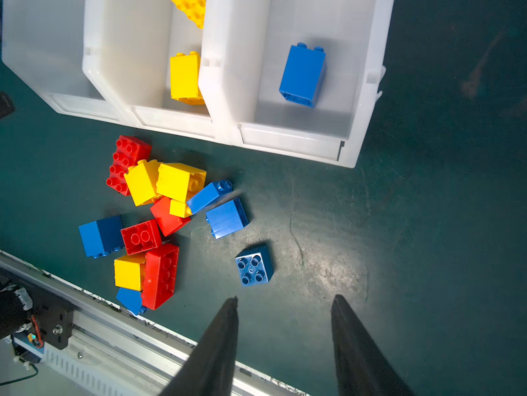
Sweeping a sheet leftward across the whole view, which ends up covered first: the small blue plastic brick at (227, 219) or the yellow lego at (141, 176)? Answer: the small blue plastic brick
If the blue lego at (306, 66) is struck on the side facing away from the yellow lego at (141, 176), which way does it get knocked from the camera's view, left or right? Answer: left
